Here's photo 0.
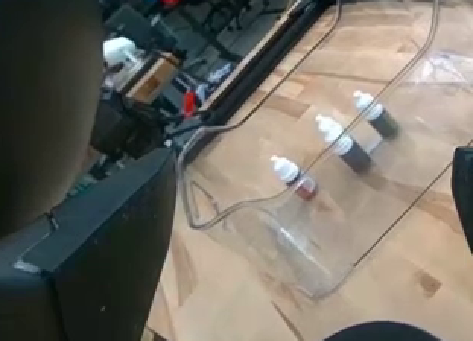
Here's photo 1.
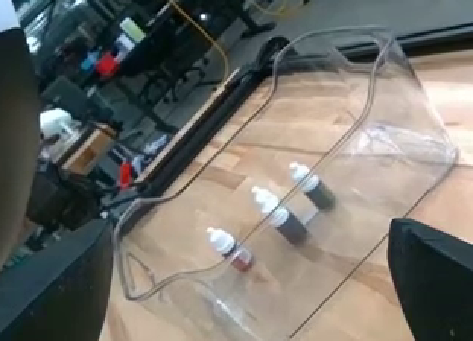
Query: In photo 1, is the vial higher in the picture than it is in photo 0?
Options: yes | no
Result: no
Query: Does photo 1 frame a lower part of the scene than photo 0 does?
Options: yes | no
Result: no
